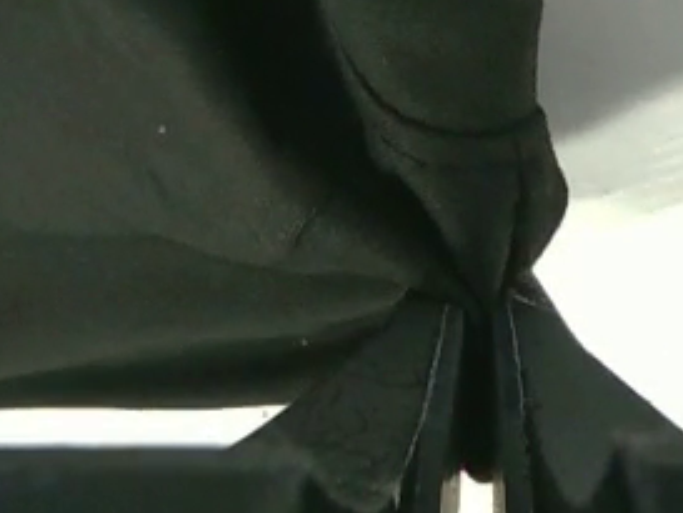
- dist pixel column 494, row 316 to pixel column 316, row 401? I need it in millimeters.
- 36 mm
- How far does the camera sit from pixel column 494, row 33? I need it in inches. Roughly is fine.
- 5 in
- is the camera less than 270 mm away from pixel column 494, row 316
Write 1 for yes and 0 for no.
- 1
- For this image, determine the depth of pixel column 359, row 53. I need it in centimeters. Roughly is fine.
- 14 cm
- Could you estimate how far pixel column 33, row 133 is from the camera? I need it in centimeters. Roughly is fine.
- 18 cm
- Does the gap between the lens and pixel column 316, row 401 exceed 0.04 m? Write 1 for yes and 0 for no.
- 1
